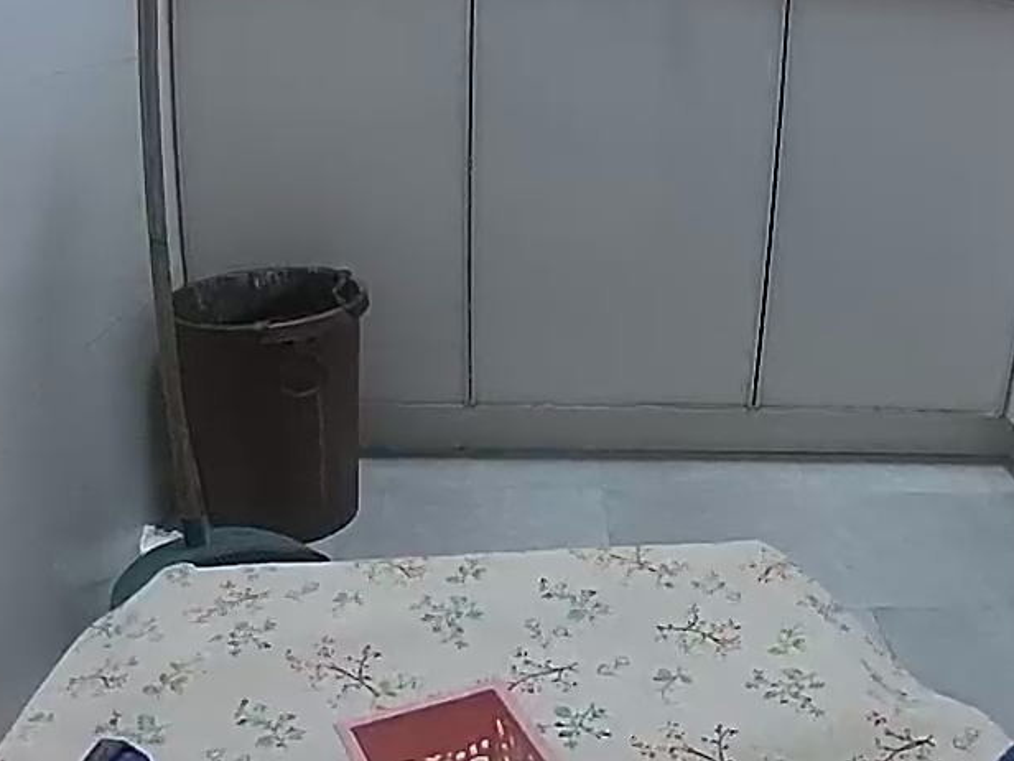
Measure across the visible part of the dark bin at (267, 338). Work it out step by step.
Real span: about 21.0 cm
Edge pixels: (185, 404), (358, 404)
Apparent span = 358 - 185 = 173 px
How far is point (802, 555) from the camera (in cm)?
125.7
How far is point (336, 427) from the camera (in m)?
1.21
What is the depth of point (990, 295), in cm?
138.4
